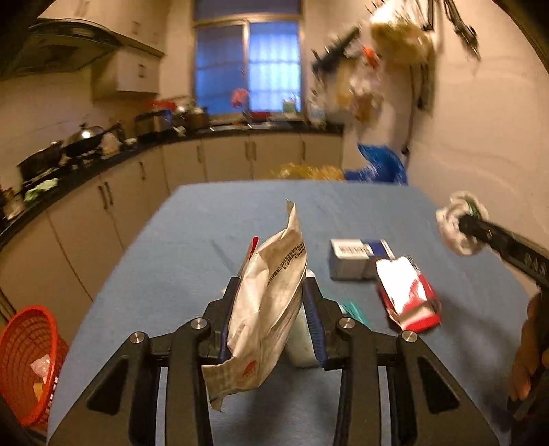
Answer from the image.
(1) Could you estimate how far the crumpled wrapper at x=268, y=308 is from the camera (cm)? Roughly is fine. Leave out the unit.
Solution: 9
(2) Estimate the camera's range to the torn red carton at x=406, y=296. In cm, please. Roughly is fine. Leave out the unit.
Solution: 18
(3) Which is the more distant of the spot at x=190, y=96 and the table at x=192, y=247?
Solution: spot at x=190, y=96
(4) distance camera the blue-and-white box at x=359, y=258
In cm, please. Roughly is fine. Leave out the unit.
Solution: 23
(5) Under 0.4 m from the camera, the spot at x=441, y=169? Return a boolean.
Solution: False
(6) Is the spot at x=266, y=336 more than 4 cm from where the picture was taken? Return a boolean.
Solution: True
